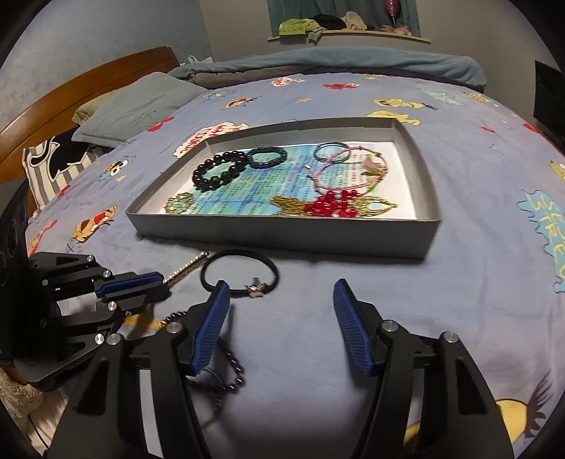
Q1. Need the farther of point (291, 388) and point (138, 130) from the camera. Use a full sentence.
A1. When point (291, 388) and point (138, 130) are compared by camera distance, the farther is point (138, 130).

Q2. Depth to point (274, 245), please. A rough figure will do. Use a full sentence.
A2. The distance between the lens and point (274, 245) is 6 inches.

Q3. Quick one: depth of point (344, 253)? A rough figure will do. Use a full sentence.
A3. The camera sees point (344, 253) at a depth of 5 inches.

